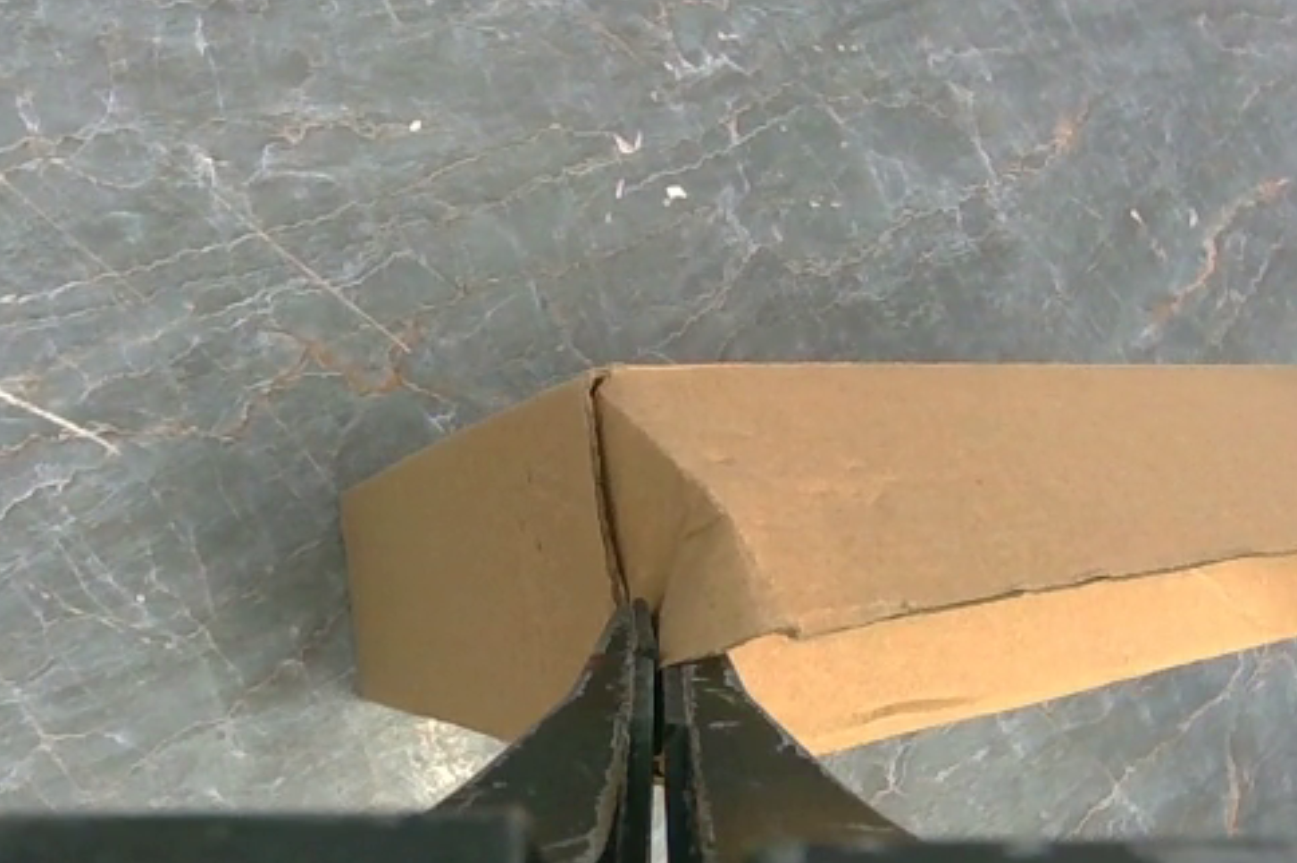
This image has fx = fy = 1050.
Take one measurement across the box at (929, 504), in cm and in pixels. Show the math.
Physical size ≈ 6.4 cm
Edge pixels: (929, 368), (929, 724)
Apparent size = 724 - 368 = 356 px
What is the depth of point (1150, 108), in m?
0.54
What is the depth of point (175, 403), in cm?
29.5
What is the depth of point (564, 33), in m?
0.38
